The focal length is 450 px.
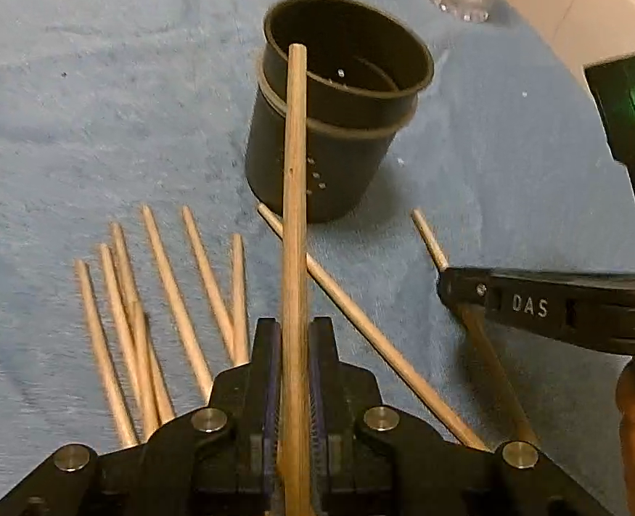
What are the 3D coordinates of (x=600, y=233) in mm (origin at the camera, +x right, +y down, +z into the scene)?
(230, -15, 310)

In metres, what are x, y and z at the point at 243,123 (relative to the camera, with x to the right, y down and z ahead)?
(-0.049, -0.089, 0.282)

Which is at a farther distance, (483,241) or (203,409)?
(483,241)

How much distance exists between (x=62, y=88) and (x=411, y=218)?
25.8 centimetres

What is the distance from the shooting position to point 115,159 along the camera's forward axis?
247 millimetres

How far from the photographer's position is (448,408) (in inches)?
8.40

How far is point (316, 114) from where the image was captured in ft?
0.601

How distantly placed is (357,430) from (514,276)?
0.375ft

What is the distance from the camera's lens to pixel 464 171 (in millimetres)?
305

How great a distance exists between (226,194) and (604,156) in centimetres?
36.0

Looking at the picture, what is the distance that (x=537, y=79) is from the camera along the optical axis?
40.5 centimetres

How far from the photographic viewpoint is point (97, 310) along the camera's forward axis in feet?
0.662

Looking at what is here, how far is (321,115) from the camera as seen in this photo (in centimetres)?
18.3

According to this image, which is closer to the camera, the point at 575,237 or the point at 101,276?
the point at 101,276

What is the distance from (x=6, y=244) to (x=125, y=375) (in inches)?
4.07

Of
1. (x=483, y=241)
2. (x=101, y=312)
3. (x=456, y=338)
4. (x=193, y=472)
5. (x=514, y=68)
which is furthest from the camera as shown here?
(x=514, y=68)

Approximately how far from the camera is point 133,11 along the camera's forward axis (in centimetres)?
32.3

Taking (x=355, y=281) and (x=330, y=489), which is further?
(x=355, y=281)

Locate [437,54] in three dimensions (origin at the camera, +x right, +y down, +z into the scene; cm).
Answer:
(11.6, -18.9, 38.0)

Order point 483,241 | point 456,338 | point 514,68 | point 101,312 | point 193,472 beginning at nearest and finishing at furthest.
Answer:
point 193,472
point 101,312
point 456,338
point 483,241
point 514,68

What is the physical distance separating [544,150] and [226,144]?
0.266 m

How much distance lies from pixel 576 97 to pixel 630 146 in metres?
0.362

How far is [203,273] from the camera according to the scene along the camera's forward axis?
0.734ft
